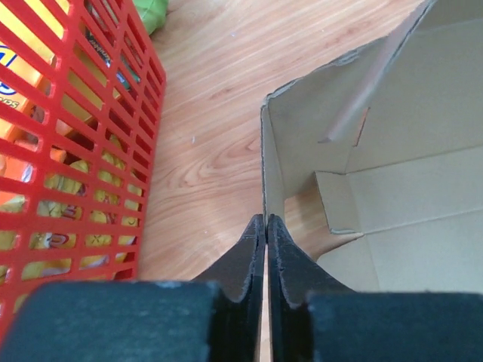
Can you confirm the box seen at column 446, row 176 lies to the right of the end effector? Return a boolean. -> true
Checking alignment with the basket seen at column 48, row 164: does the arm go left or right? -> left
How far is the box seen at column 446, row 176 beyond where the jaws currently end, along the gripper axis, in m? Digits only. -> 0.114
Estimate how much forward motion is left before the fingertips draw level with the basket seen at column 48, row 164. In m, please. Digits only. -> 0.033
